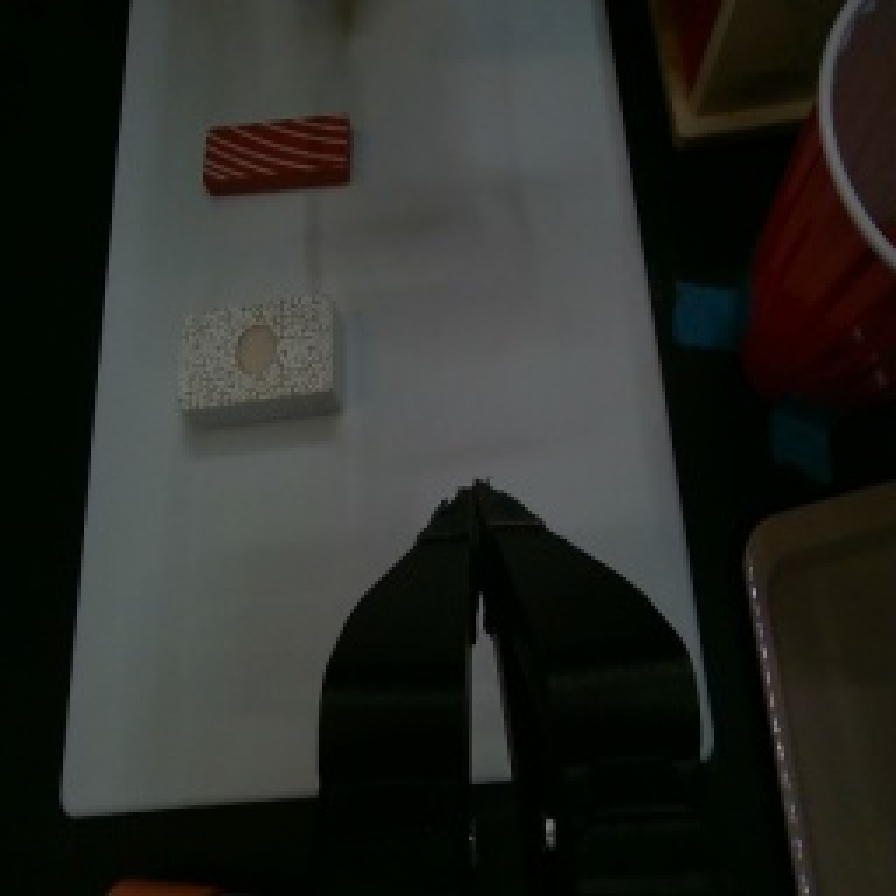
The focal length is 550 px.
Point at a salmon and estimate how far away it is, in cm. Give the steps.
Location: (278, 155)
Opposite edges: (206, 163), (352, 147)
Size in the image = √((352 - 206)² + (163 - 147)²) = 147 px
Real size ≈ 7.4 cm
Distance from the camera = focal length × real size / size in the image = 550 × 7.4 / 147 = 27.7 cm
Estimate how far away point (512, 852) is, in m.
0.208
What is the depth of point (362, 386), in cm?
25.3
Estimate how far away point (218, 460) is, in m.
0.249
